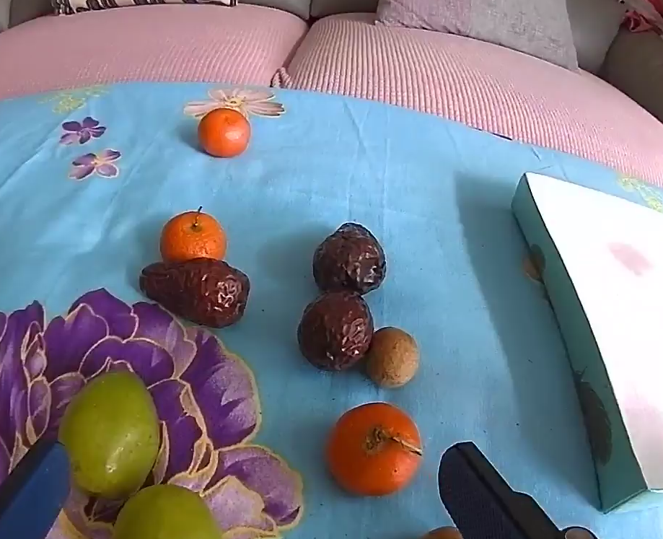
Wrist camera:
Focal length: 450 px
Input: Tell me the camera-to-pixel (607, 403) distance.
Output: 16.7 centimeters.
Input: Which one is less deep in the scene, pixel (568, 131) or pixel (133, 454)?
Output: Pixel (133, 454).
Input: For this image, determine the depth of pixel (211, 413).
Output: 16.5 centimeters.
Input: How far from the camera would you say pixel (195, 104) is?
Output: 35.7 centimeters.
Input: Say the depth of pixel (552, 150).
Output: 40.7 centimeters.
